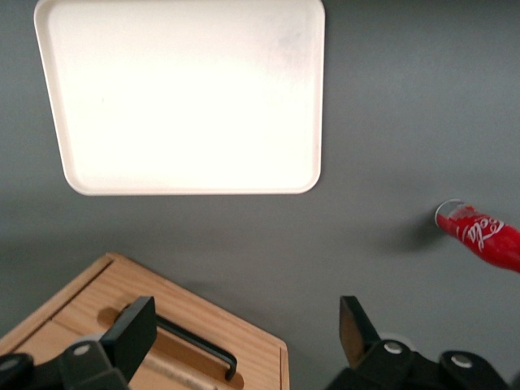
Lining the jaws up with the dark bar handle requires a translation of 9.4 cm to the left and 15.2 cm down.
In the gripper's forward direction, the gap from the tips to the dark bar handle measures 22.2 cm.
